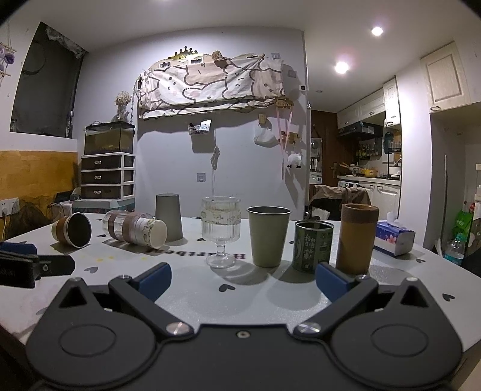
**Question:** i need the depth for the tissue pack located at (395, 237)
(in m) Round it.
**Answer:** ~0.42 meters.

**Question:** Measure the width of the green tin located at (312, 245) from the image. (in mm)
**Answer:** ~70 millimeters.

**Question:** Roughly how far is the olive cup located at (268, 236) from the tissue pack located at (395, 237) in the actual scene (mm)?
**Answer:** ~294 millimeters.

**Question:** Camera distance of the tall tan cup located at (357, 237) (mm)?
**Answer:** ~355 millimeters.

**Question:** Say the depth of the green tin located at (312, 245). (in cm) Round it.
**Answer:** ~37 centimeters.

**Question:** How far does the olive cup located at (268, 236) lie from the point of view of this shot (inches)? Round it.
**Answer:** ~16 inches.

